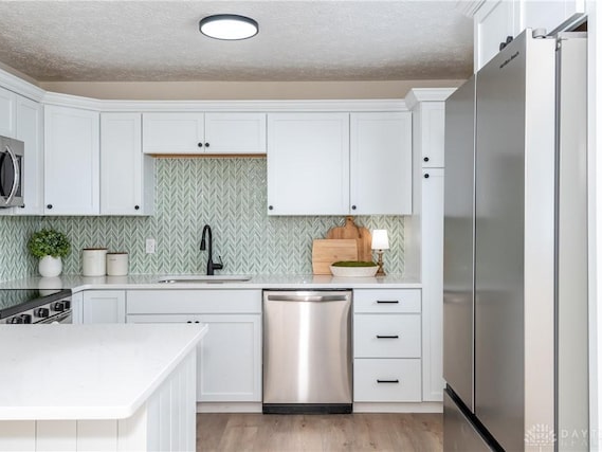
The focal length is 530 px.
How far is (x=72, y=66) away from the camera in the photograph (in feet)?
12.2

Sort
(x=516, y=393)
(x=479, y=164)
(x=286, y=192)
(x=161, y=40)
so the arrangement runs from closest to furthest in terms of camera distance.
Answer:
(x=516, y=393) → (x=479, y=164) → (x=161, y=40) → (x=286, y=192)

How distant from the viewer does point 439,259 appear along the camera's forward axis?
11.7 feet

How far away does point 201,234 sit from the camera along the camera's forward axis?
13.5ft

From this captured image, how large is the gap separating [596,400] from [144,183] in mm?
3267

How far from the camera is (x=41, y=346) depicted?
162 centimetres

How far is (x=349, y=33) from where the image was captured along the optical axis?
3.04 m

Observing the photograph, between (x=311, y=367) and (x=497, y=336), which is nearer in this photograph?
(x=497, y=336)

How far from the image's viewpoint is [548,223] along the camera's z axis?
126 centimetres

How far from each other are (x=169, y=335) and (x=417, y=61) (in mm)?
2650

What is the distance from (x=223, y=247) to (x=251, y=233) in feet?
0.78

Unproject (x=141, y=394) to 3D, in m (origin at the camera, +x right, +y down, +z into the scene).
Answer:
(-0.36, 0.38, 1.20)

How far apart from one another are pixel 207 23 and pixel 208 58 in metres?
0.77

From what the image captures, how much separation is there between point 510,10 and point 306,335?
2282 mm

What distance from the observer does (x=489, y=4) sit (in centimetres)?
215

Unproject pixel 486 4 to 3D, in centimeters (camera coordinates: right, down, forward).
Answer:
(76, -91, 220)

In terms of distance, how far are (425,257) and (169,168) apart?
2031 mm

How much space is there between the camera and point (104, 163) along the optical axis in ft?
12.4

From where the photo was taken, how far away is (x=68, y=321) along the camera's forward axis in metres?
3.22

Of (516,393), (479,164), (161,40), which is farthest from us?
(161,40)

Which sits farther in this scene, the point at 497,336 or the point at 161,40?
the point at 161,40

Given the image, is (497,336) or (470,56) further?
(470,56)

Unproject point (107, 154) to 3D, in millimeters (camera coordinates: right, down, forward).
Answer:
(-1370, -509, 3786)
